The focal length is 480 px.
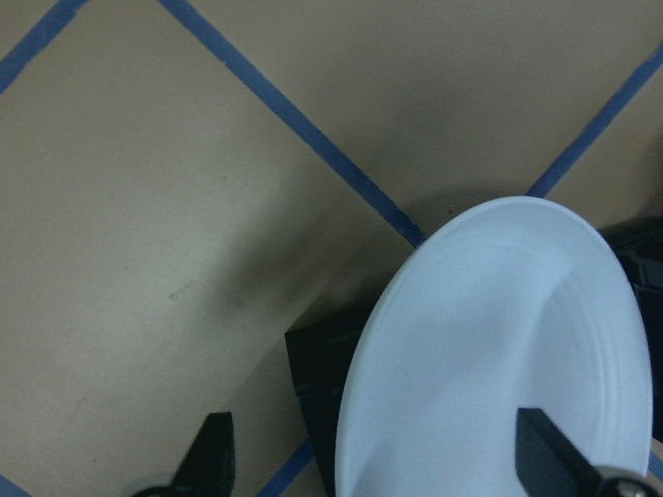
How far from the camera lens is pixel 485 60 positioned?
256 millimetres

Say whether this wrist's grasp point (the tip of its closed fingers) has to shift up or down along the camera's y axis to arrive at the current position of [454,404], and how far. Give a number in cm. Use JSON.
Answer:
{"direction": "down", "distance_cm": 2.3}

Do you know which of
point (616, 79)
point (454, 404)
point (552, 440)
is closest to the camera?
point (552, 440)

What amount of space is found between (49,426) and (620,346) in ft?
0.986

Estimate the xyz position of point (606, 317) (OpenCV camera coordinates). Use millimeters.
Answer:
(145, 37, 256)

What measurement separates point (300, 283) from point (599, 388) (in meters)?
0.174

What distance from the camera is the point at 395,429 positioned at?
23.3 centimetres

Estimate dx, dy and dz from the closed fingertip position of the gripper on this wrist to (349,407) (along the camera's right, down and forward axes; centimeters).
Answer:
(-0.7, 0.2, 1.9)

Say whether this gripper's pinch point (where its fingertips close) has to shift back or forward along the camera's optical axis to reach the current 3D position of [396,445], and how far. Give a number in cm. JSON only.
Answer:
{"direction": "forward", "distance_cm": 7.2}

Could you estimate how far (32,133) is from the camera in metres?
0.223

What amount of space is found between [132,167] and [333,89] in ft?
0.349

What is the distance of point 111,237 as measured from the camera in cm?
23.4

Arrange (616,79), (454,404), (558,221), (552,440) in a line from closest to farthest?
(552,440)
(558,221)
(454,404)
(616,79)

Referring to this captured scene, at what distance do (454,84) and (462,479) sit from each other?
209mm

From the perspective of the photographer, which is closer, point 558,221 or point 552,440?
point 552,440

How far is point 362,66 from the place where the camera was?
24.5cm

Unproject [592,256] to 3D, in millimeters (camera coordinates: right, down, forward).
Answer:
(129, 4, 241)

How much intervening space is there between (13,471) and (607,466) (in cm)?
31.4

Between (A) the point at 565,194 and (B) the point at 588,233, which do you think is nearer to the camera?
(B) the point at 588,233

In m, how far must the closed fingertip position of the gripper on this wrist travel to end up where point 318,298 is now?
0.101

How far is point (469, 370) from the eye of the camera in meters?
0.251

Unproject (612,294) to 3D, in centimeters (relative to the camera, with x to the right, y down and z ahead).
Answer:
(14.6, 2.5, 25.2)

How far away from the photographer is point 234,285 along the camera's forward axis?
0.809 feet

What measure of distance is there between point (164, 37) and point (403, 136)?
0.127 m

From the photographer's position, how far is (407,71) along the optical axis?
0.250 metres

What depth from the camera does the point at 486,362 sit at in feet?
0.832
